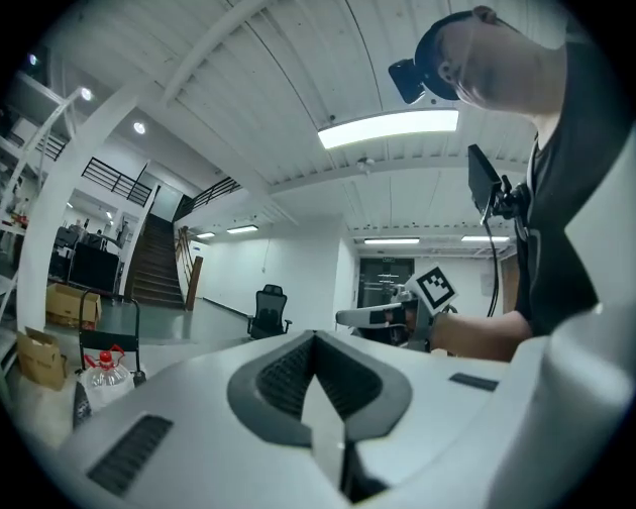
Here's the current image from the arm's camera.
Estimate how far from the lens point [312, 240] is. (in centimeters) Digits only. 336.0
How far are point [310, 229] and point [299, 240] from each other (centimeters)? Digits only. 36.5
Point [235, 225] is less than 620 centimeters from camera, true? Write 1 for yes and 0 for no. 1
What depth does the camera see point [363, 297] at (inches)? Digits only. 198.1
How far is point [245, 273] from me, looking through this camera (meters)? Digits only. 3.974
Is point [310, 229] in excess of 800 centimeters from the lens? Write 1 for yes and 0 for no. 0
